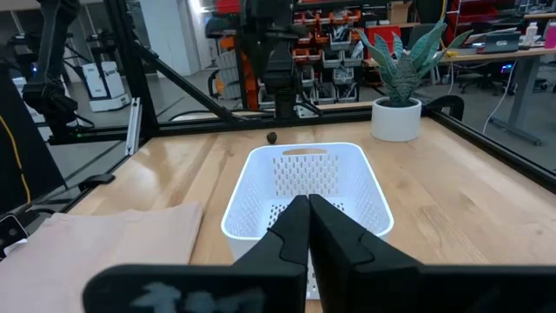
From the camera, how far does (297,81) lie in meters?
0.694

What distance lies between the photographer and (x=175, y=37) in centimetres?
508.4

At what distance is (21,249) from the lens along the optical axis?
0.360 m

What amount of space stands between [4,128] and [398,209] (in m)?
2.754

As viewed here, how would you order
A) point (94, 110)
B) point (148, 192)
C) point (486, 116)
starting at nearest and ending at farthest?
1. point (148, 192)
2. point (486, 116)
3. point (94, 110)

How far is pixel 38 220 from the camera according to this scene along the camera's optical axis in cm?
43.1

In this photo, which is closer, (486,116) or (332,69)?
(332,69)

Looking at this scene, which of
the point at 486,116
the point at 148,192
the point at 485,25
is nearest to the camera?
the point at 148,192

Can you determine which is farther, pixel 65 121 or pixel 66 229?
pixel 65 121

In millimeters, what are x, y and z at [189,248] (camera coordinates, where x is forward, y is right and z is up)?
(350, -113, -112)

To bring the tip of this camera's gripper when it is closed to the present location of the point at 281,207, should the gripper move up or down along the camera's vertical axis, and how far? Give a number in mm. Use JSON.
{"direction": "down", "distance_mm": 53}

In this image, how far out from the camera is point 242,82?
2985 millimetres

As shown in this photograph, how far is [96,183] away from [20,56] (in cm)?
375.4

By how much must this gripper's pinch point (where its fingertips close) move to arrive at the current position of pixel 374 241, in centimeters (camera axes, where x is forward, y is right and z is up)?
(-4.2, 1.2, -0.1)

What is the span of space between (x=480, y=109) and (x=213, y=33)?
4.317 meters

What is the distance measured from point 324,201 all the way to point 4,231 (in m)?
0.456

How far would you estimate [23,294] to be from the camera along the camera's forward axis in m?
0.304

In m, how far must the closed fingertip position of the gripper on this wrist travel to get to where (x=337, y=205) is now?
0.313

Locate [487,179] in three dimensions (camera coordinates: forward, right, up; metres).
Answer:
(0.445, 0.333, -0.033)

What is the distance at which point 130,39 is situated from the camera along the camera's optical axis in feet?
2.177

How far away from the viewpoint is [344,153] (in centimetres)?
39.6

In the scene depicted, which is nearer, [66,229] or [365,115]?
[66,229]

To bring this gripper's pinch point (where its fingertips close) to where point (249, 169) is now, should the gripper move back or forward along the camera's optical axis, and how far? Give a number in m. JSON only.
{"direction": "forward", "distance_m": 0.261}

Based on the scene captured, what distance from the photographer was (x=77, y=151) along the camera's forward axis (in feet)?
10.878

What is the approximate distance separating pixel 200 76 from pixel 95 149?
2.700m

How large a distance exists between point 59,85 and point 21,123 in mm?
2031

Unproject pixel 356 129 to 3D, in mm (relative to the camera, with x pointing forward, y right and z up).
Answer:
(705, 192, 74)
